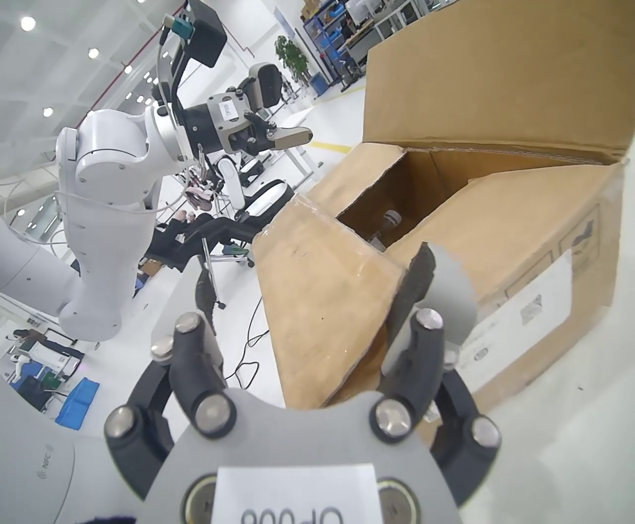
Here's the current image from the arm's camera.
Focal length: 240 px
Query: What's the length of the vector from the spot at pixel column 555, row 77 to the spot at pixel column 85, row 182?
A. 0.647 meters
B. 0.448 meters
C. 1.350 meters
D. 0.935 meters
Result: B
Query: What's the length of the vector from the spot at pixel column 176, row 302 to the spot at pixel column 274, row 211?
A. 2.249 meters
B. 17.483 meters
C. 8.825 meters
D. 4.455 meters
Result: A
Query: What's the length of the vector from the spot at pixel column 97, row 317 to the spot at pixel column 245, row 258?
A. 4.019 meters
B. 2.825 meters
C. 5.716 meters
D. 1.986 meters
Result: D
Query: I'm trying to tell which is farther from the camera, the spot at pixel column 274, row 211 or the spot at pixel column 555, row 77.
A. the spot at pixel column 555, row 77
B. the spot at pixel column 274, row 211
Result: B
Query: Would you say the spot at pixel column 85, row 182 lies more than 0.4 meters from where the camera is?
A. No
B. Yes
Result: A
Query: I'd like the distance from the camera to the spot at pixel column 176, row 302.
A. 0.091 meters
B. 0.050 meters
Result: A
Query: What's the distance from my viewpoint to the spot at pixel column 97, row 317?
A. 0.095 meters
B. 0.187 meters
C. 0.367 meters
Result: C
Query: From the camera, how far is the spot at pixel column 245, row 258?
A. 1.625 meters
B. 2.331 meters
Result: B
